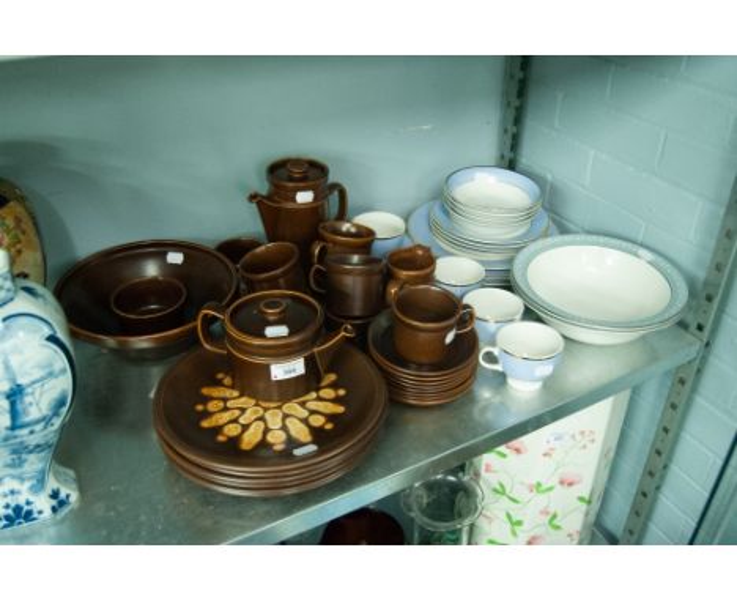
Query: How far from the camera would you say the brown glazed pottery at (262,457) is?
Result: 118 cm
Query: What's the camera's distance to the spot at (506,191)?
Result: 161 cm
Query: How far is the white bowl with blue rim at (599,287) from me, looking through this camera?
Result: 150 cm
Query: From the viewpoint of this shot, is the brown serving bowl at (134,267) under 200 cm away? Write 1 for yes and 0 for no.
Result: 1
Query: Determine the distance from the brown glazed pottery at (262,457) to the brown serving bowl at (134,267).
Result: 38 cm
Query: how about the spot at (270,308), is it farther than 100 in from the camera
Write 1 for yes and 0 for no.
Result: 0
